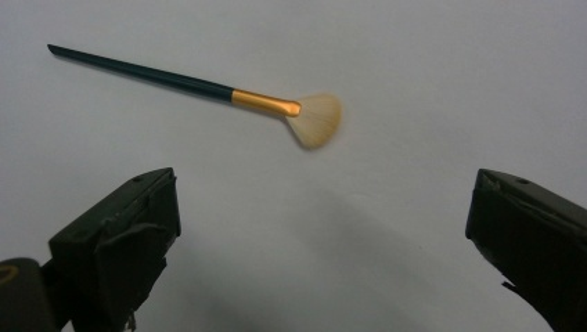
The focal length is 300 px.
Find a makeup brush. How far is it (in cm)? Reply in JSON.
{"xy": [312, 112], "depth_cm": 15.1}
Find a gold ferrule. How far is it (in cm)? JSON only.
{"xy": [254, 100], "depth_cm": 15.3}
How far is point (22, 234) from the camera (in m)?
0.145
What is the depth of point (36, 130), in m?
0.158
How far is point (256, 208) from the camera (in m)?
0.146
